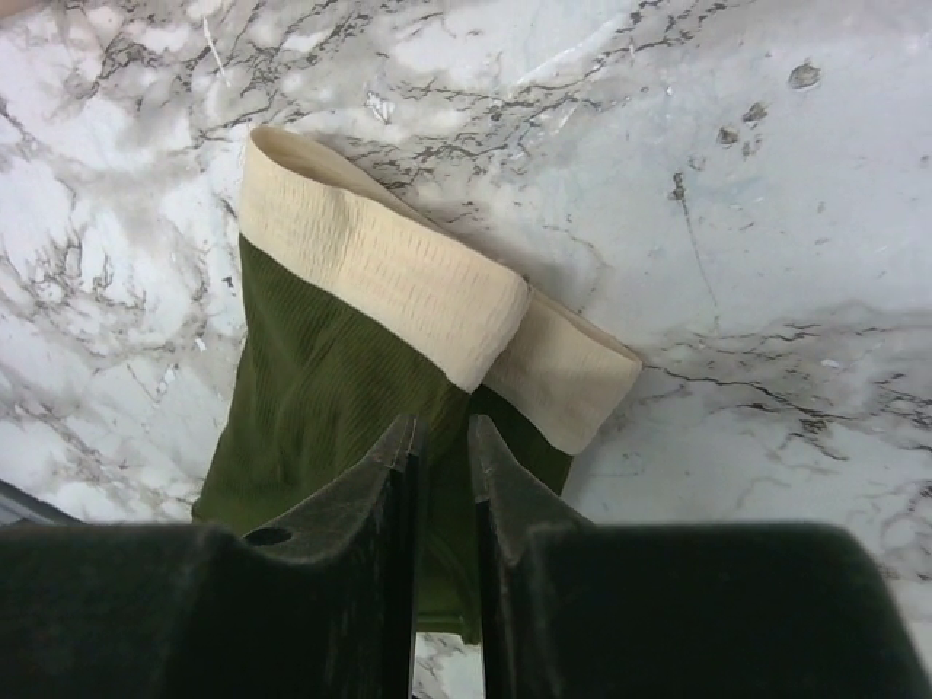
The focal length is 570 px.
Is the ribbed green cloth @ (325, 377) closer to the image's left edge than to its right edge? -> Yes.
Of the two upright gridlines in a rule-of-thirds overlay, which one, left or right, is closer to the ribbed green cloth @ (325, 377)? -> Left.
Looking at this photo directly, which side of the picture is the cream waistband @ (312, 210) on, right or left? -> Left.
